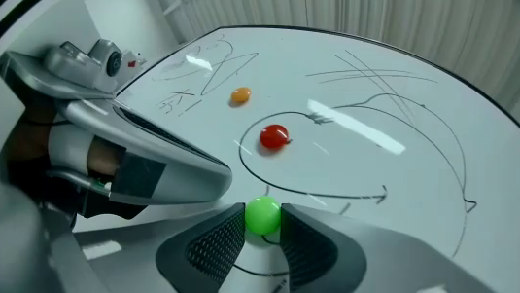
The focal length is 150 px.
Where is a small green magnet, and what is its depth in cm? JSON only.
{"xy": [262, 212], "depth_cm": 10.2}
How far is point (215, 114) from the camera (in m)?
0.191
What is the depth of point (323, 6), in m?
1.066
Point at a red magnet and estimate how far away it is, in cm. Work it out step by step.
Pixel: (273, 138)
Opposite edges: (263, 148), (284, 127)
Size in the image = √((284 - 263)² + (148 - 127)²) = 30 px
Actual size ≈ 2.9 cm
Depth = focal length × actual size / size in the image = 150 × 2.9 / 30 = 14.5 cm
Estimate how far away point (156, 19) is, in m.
2.310
